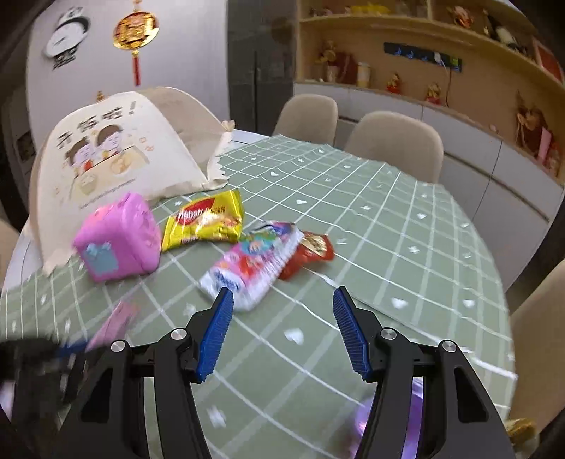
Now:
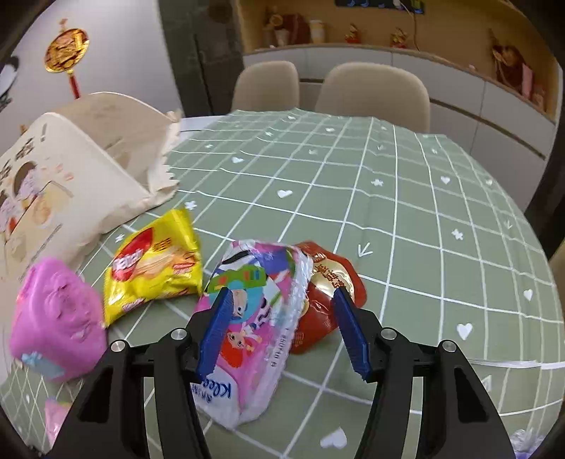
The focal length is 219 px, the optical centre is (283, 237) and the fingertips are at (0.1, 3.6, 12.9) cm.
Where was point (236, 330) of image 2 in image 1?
[252, 257]
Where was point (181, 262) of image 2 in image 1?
[229, 221]
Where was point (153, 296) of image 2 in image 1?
[205, 236]
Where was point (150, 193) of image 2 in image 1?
[207, 180]
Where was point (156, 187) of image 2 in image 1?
[212, 177]
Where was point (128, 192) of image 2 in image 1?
[192, 173]
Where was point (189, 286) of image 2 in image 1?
[231, 235]
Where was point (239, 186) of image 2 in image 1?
[272, 191]
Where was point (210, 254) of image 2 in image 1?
[246, 224]
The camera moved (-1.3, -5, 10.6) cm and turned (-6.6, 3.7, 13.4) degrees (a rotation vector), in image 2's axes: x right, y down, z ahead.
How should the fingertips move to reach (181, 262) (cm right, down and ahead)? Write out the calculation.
In image 1: (229, 221)
Lens distortion: small
Corrected for the turn = (229, 221) rotated by (6.6, -3.7, -13.4) degrees = (208, 210)
Shift in y = 210 - 262 = -52 px
Pixels from centre = 210 - 237 = -27 px
Depth = (focal length * move down - pixels from centre * move ahead) / shift = (219 * (-5) - (-27) * 10.6) / (-52) = (-1095 - (-286.2)) / (-52) = -808.8 / (-52) = 15.6 cm
Right of the camera ≈ -7.8 cm
Down from the camera ≈ 1.9 cm
From the fingertips = (right, down, depth) - fingertips = (-7.8, 1.9, 15.6) - (0.1, 3.6, 12.9) = (-7.9, -1.7, 2.7) cm
Between the fingers? no
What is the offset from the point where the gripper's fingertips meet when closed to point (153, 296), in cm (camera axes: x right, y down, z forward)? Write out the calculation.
In image 1: (205, 236)
Lens distortion: too large to triangulate
Depth ≈ 13.7 cm
Right of the camera ≈ -9.6 cm
Down from the camera ≈ 4.3 cm
From the fingertips = (right, down, depth) - fingertips = (-9.6, 4.3, 13.7) - (0.1, 3.6, 12.9) = (-9.7, 0.7, 0.8) cm
Between the fingers? no
